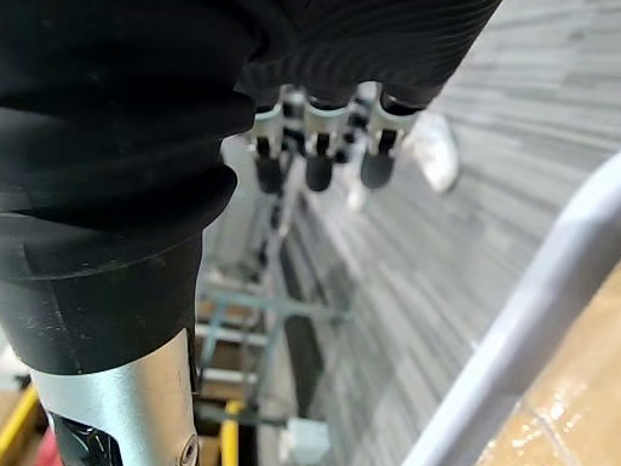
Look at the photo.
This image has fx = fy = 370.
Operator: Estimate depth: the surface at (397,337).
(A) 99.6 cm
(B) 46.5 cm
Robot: A
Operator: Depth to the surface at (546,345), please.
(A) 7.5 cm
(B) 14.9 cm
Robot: B
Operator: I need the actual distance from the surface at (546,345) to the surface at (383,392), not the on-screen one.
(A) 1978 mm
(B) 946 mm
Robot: B
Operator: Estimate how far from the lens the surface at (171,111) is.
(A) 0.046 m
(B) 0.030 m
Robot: A
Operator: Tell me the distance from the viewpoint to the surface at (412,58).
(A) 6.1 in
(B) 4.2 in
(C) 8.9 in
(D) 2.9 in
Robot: D
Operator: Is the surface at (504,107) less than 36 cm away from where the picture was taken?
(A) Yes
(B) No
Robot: B
